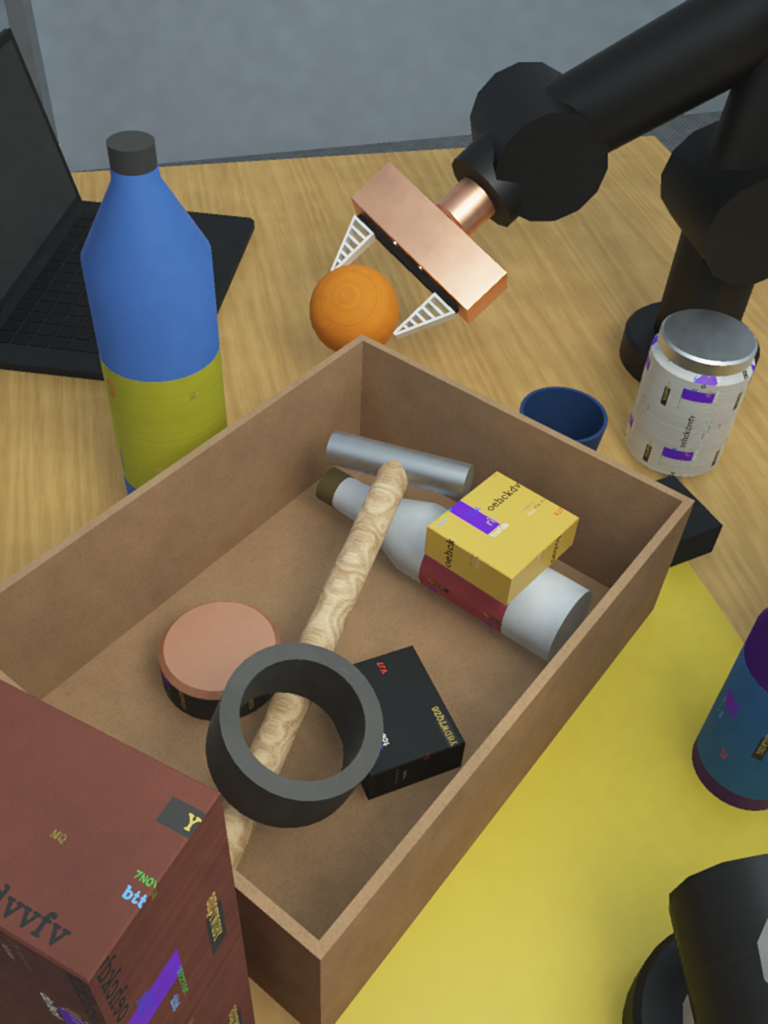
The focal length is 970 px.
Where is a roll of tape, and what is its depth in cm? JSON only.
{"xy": [312, 684], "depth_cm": 61.4}
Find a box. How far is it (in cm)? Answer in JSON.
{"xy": [409, 724], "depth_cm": 64.2}
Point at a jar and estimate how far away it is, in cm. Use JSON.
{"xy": [690, 392], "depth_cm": 80.5}
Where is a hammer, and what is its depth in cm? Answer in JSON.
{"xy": [346, 582], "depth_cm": 67.3}
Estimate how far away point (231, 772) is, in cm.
55.0
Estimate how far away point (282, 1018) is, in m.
0.544
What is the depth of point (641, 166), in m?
1.313
